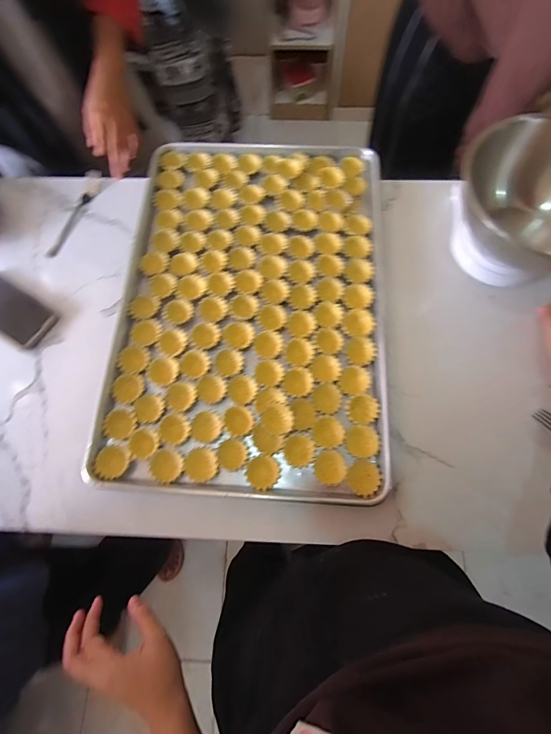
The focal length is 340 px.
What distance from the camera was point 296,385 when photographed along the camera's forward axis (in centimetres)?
48.3

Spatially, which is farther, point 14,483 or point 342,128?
point 342,128

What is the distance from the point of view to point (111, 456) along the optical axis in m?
0.465

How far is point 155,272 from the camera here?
0.548 m

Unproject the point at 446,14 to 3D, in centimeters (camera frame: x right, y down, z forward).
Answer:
(36.2, -74.7, 71.7)

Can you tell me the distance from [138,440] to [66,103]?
1.960 ft

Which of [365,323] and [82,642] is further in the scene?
[365,323]

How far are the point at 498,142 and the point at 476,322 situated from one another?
240 millimetres

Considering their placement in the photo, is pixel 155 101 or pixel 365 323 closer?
pixel 365 323

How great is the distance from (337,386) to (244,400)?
13.3 centimetres

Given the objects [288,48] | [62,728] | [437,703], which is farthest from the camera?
[288,48]

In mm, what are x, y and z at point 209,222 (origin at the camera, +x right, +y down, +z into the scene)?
(-113, -246, 576)

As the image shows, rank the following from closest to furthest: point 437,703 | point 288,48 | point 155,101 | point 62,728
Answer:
point 437,703, point 62,728, point 155,101, point 288,48

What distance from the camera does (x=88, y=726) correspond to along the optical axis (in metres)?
1.025

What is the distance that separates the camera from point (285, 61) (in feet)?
5.204

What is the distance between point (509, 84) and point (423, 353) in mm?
572

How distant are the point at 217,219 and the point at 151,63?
1119 millimetres

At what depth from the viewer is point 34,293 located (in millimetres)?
542

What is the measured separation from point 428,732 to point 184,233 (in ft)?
2.005

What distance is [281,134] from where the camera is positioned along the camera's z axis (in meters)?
1.622

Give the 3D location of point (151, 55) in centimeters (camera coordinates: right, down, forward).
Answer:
(-43.9, -110.2, 119.7)

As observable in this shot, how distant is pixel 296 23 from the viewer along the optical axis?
1.472 m

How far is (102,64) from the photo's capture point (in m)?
0.564
